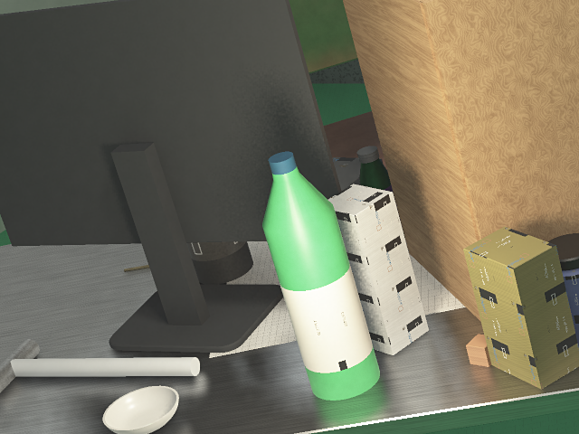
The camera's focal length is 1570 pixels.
[request] In this picture, how far from the camera is the box at <380, 267>, in feet?
[reply] 6.4 feet
[request] distance from camera to the monitor at <157, 145>, in feet?
[reply] 6.8 feet
[request] Depth of the bowl at <142, 410> from the viewer, in feet?
[reply] 6.6 feet
[request] How far is the block at <479, 351> from me, looking through this camera, in feet?
[reply] 6.2 feet
[request] Less than 4 feet from the camera: is that where the spot at pixel <445, 222> is?
[reply] no
[request] Is the spot at pixel <346, 139> nearer than 30 feet to the camera or not?
[reply] yes
